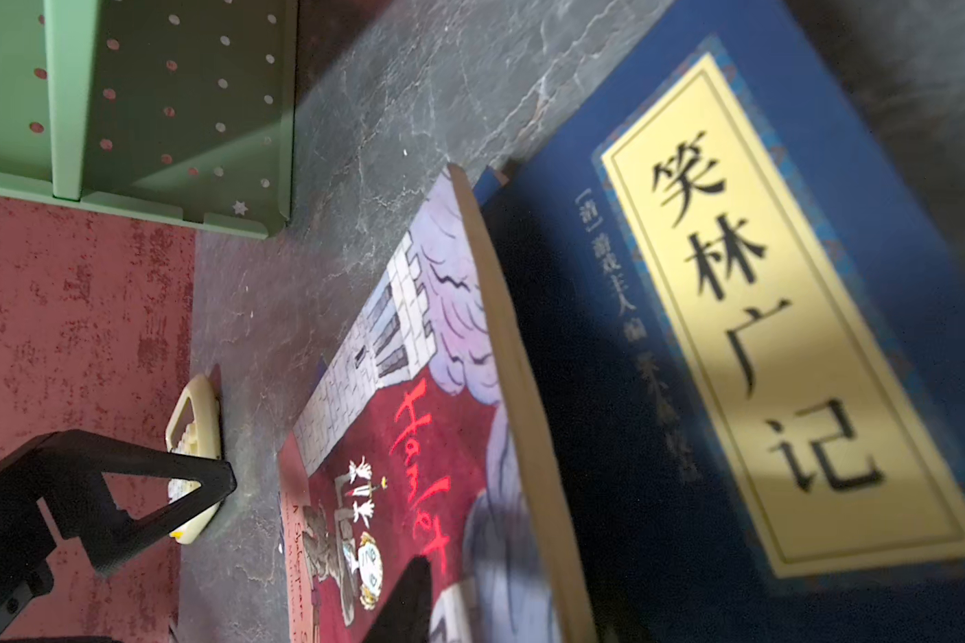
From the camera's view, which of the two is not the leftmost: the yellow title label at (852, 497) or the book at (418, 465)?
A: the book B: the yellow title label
B: the yellow title label
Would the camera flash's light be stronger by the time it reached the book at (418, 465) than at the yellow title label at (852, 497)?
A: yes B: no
B: no
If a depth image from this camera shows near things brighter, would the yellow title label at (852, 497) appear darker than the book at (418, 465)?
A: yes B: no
B: no
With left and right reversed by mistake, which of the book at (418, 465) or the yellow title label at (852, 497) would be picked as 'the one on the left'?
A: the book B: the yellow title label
B: the yellow title label
